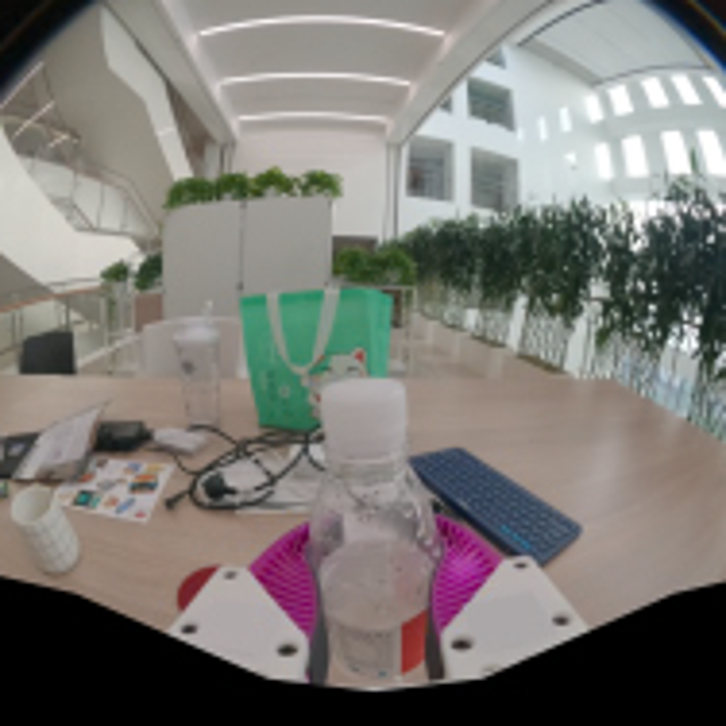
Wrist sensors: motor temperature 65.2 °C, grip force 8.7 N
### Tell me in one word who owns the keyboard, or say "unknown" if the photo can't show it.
Unknown

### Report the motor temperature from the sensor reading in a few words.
65.2 °C

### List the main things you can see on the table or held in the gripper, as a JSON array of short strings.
["clear plastic bottle with white cap", "green tote bag", "blue keyboard", "black cables", "sheet of stickers", "white cup", "clear tumbler"]

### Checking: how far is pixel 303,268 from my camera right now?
2.75 meters

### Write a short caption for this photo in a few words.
Gripper holding a bottle over a cluttered table

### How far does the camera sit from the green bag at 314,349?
0.55 meters

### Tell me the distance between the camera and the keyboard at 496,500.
0.39 meters

